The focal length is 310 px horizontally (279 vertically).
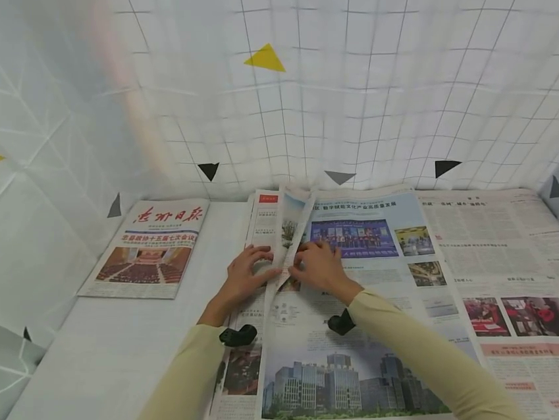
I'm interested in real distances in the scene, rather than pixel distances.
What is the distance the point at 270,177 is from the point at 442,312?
0.51 m

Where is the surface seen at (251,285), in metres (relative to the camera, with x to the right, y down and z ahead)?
(-0.049, 0.148, 0.561)

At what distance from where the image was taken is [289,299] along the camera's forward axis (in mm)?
578

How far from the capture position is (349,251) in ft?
2.13

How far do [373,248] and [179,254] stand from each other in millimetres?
404

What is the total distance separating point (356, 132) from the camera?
25.82 inches

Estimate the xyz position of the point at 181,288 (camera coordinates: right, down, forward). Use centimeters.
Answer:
(-18.6, 16.6, 62.1)

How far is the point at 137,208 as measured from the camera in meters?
0.80

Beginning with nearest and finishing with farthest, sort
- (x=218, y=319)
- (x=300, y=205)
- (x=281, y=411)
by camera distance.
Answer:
(x=281, y=411)
(x=218, y=319)
(x=300, y=205)

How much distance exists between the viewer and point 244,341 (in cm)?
49.6

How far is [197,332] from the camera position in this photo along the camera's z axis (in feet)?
1.47

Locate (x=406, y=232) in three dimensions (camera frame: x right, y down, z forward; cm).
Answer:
(27.9, 5.3, 65.8)

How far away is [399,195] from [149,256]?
0.59 m

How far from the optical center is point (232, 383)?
483 mm

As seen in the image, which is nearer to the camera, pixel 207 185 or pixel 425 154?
pixel 425 154

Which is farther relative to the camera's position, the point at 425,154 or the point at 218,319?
the point at 425,154

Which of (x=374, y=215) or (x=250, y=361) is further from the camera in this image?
(x=374, y=215)

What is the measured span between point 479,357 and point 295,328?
0.30 meters

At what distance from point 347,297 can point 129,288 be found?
417mm

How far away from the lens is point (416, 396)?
43.4 centimetres

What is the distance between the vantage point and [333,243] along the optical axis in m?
0.67

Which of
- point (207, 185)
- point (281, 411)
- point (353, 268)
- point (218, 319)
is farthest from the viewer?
point (207, 185)

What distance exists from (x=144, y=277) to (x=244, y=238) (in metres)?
0.21
